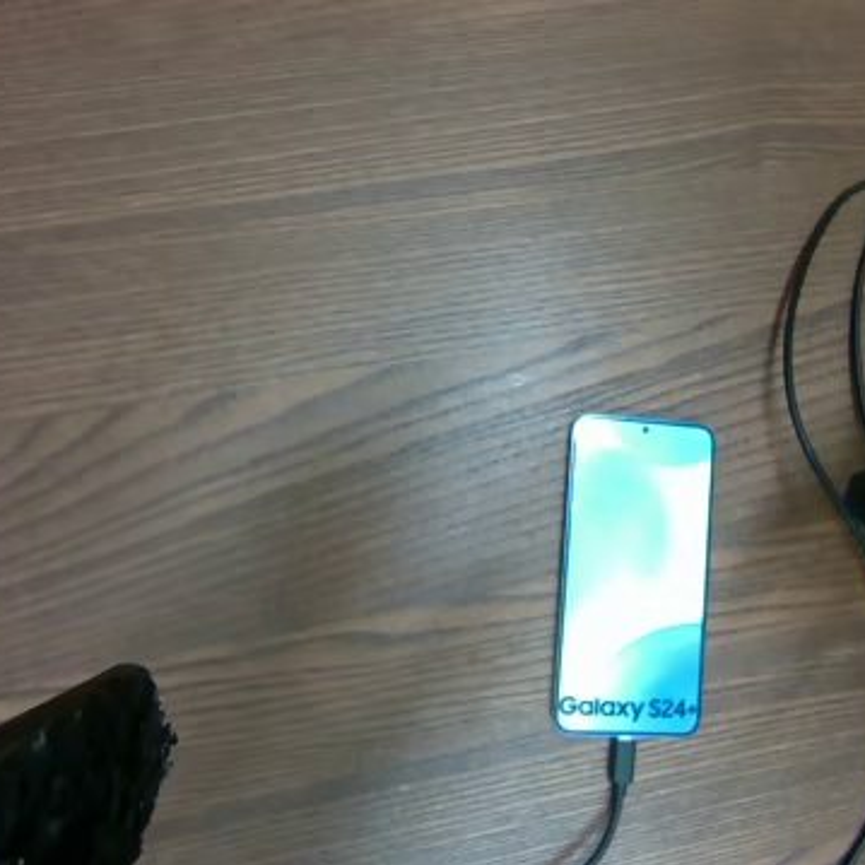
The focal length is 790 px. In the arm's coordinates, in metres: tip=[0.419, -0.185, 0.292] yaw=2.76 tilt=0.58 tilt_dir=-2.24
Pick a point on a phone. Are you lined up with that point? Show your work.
Phone: pixel (644, 459)
Where the gripper would land: (433, 563)
Error right in the image ≈ 0.105 m
Error up in the image ≈ 0.053 m
Image right, in the arm's axes = (cos(yaw), sin(yaw)) = (cos(2.76), sin(2.76)) = (-0.928, 0.372)
Image up, in the arm's axes = (-sin(yaw), cos(yaw)) = (-0.372, -0.928)
Move = error right × image right + error up × image up = 0.105 × (-0.928, 0.372) + 0.053 × (-0.372, -0.928) = (-0.117, -0.010) m
Goal = tip + move = (0.419, -0.185) + (-0.117, -0.010) = (0.302, -0.195) m
Distance to move = √((-0.117)² + (-0.010)²) = 0.117 m
Lined up (within 0.02 m)? 0.117 ≥ 0.02, so no
